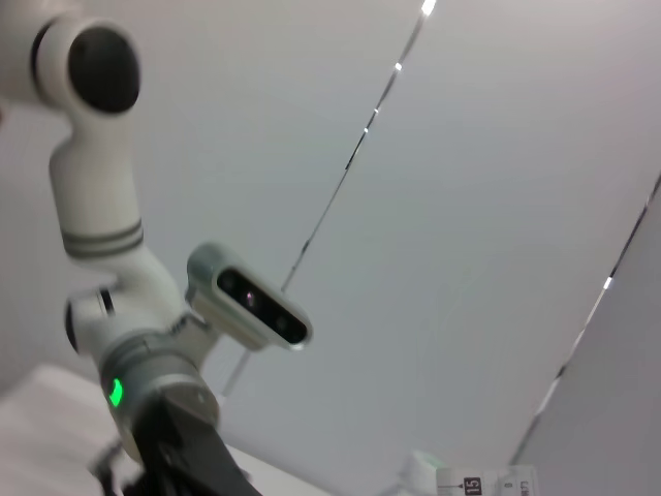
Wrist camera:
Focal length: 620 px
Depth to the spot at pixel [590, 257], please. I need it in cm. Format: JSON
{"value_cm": 87.9}
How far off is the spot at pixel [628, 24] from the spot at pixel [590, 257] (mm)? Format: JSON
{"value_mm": 326}
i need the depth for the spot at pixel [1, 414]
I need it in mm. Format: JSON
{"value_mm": 560}
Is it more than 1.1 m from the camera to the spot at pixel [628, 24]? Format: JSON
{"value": false}
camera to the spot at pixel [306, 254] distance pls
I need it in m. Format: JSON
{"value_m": 0.822}
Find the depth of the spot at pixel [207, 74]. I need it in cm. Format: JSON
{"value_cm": 78.4}
